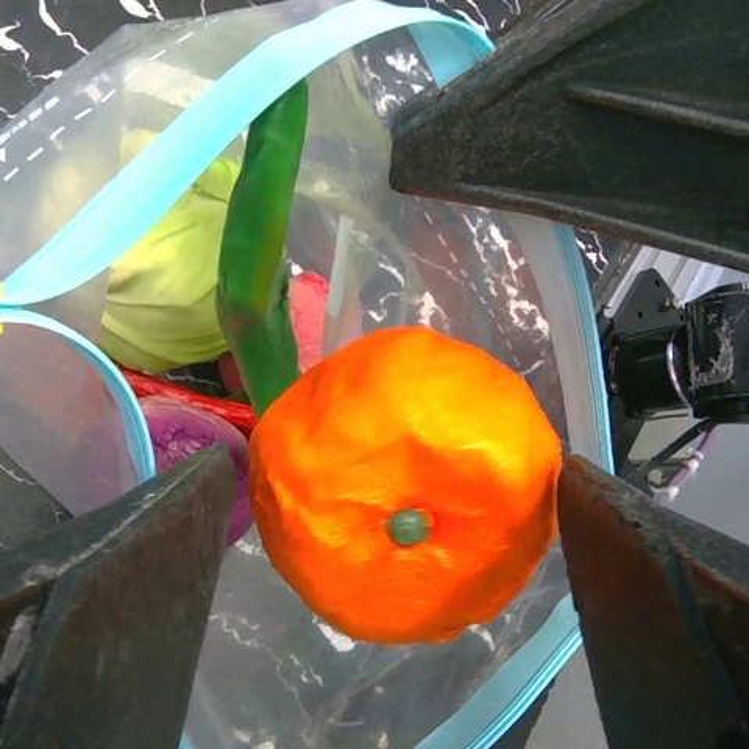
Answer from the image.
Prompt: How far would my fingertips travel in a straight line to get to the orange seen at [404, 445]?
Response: 26 mm.

